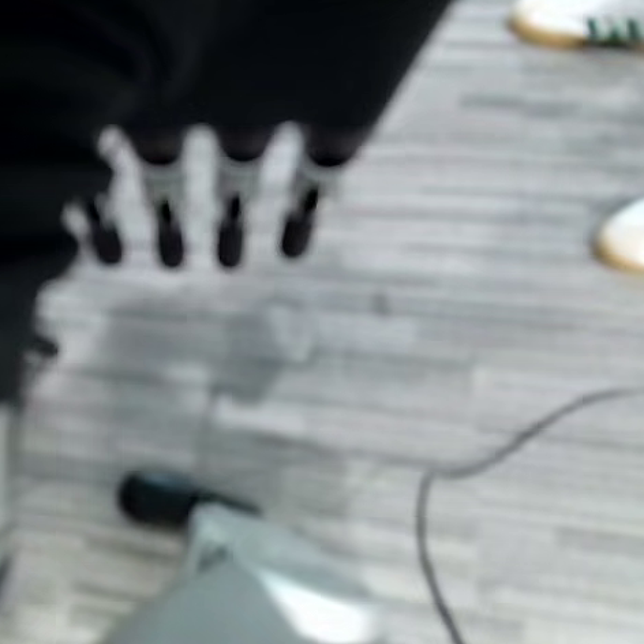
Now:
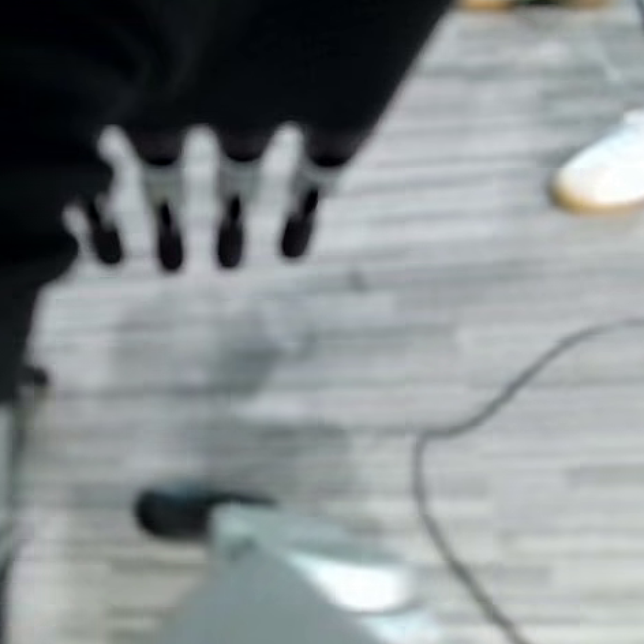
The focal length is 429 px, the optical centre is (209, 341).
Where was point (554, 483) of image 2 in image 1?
[546, 541]
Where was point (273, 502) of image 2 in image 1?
[258, 511]
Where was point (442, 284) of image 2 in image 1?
[466, 320]
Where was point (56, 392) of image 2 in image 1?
[62, 364]
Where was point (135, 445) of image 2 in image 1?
[130, 430]
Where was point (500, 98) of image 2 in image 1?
[557, 139]
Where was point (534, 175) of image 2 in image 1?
[580, 222]
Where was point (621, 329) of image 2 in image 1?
[643, 396]
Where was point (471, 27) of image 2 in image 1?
[537, 62]
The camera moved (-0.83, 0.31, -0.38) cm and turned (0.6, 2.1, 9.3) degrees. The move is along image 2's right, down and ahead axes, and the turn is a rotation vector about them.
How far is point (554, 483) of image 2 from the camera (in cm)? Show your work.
Same point in image 1: (546, 541)
Lens distortion: small
Without the rotation = (546, 541) rotated by (-0.6, -2.1, -9.3) degrees = (550, 486)
Disparity in x = 550 − 554 = -4 px, too small to triangulate
Depth by eye ≈ 54.0 cm
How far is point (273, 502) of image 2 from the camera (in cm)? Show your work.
Same point in image 1: (258, 511)
Lens distortion: small
Without the rotation = (258, 511) rotated by (-0.6, -2.1, -9.3) degrees = (269, 506)
Disparity in x = 269 − 273 = -4 px, too small to triangulate
Depth by eye ≈ 58.4 cm
